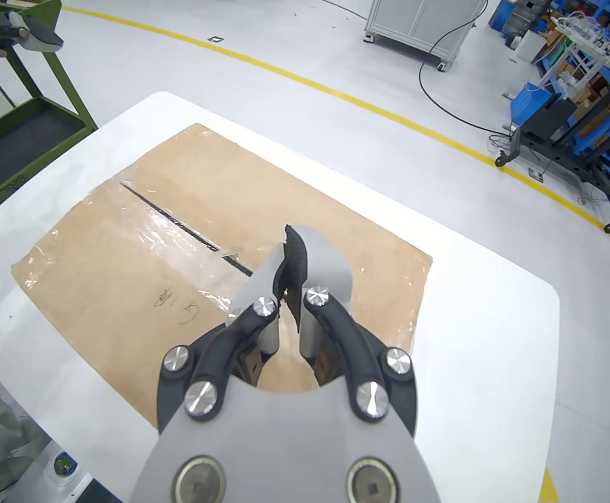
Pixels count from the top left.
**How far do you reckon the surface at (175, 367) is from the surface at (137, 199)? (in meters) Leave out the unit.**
0.20

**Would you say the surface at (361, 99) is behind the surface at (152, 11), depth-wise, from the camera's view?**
No.

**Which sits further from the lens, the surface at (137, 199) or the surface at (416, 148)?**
surface at (416, 148)

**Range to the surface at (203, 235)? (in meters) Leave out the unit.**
0.21

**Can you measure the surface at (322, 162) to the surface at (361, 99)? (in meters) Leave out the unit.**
0.86

